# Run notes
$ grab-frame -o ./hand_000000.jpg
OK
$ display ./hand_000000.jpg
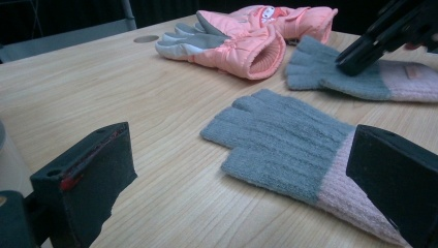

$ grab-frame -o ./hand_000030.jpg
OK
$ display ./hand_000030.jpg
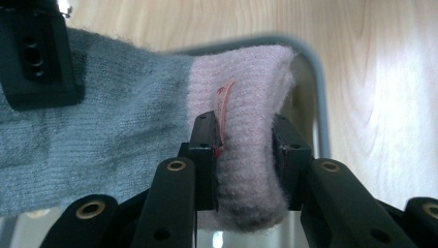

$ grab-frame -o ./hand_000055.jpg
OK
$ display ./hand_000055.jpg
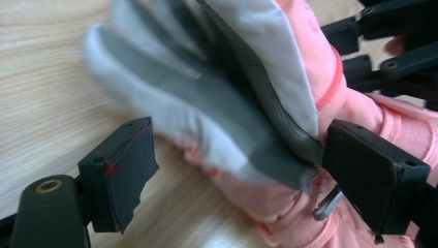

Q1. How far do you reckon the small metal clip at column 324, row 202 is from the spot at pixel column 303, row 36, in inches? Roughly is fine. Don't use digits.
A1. Three inches

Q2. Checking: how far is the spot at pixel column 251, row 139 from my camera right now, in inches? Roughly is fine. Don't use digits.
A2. Four inches

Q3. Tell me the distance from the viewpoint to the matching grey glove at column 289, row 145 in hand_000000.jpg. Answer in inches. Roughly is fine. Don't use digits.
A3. Seven inches

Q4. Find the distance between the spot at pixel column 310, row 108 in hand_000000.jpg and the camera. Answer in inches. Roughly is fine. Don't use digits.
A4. Eight inches

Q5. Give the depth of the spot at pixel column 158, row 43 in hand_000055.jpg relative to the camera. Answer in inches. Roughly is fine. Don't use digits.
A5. Six inches

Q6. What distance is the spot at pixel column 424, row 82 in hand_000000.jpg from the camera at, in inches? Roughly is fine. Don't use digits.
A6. Nine inches

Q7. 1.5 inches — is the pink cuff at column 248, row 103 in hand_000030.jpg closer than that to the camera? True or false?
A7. False

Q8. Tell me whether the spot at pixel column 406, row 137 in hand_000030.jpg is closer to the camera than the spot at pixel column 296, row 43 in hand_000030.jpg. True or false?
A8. True

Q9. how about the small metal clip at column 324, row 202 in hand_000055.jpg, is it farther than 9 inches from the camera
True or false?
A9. False

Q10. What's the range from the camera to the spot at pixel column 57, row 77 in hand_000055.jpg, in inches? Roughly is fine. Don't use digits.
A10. Five inches

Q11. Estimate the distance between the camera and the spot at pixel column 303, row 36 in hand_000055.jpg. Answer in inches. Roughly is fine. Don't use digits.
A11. Three inches

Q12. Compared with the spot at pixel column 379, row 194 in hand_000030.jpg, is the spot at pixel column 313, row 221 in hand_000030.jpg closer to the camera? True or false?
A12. True

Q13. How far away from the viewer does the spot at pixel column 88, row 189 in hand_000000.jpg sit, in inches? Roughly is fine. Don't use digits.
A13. Three inches

